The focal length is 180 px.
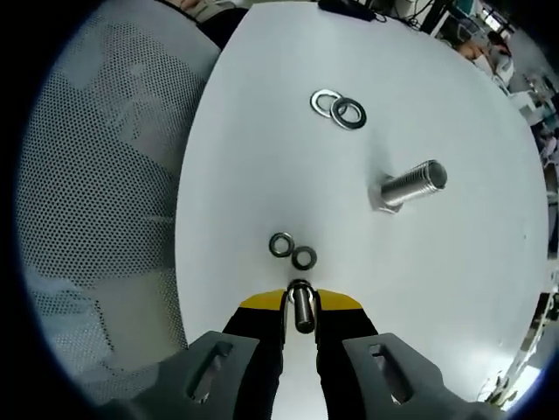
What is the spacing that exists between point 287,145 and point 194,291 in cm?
15.6

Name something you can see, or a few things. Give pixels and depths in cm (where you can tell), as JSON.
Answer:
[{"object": "threaded stud", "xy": [409, 185], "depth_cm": 10.0}, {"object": "grey mesh chair", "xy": [87, 192]}, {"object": "small metal washer", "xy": [313, 259], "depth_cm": 14.3}, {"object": "white table", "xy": [262, 175], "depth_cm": 15.1}]

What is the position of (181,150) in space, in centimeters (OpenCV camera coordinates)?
(-12.8, -7.1, 18.0)

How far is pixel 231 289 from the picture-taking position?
0.460 ft

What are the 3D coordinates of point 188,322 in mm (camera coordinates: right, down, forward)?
(-100, 109, 135)

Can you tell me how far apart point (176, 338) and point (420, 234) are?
0.961ft

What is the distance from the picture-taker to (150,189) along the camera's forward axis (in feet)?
0.492

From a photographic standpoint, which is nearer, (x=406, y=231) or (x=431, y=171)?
(x=431, y=171)

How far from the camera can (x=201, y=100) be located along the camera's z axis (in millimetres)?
162

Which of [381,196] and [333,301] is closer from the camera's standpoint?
[333,301]

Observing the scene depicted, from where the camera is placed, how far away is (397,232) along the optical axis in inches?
5.71

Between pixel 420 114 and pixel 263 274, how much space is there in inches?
9.73

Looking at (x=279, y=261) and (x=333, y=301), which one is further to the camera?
(x=279, y=261)

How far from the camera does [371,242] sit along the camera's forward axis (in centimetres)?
14.4

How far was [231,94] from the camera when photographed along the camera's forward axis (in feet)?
0.532

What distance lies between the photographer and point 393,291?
0.139 m

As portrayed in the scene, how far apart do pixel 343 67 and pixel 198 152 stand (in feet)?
0.630

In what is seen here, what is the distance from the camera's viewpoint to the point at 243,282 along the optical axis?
0.462 feet
